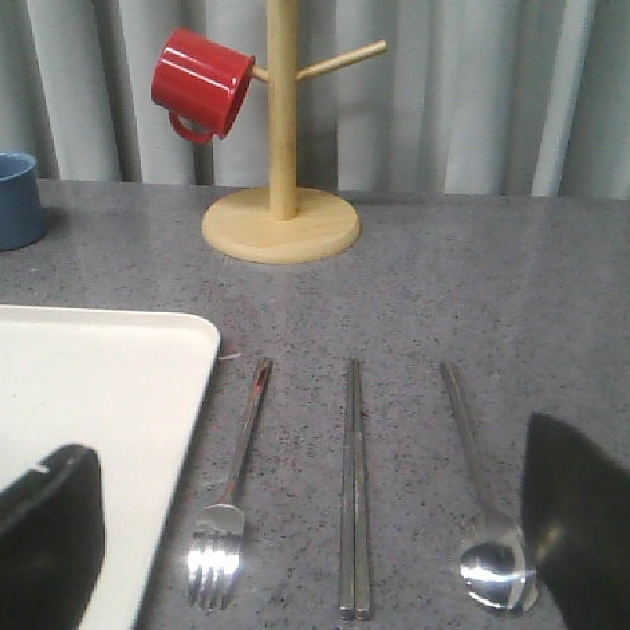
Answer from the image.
**If the robot picked up the spoon at (497, 573), would it need to carry it left or right to reach the fork at (217, 535)?**
left

**After the gripper moves 10 centimeters in its pointing direction, are the fingertips beyond the point level with the fork at (217, 535)?**
No.

